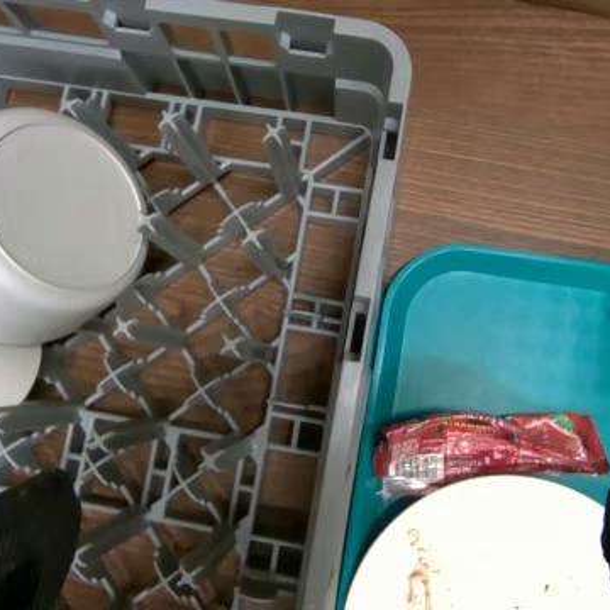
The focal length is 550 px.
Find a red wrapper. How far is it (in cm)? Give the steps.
Pixel: (441, 449)
Opposite edges: (375, 460), (596, 436)
Apparent size = sqrt((596 - 375)^2 + (460 - 436)^2) = 222 px
Physical size: about 13.2 cm
Distance from the camera = focal length * physical size / apparent size = 550 * 13.2 / 222 = 32.7 cm
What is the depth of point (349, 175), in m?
0.349
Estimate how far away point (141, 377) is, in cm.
34.0
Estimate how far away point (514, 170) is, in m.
0.364
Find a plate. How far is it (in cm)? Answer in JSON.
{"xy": [490, 548], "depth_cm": 31.6}
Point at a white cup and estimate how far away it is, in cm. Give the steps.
Pixel: (9, 205)
Opposite edges: (6, 111), (15, 342)
Apparent size = sqrt((15 - 6)^2 + (342 - 111)^2) = 231 px
Physical size: about 10.7 cm
Distance from the camera = focal length * physical size / apparent size = 550 * 10.7 / 231 = 25.5 cm
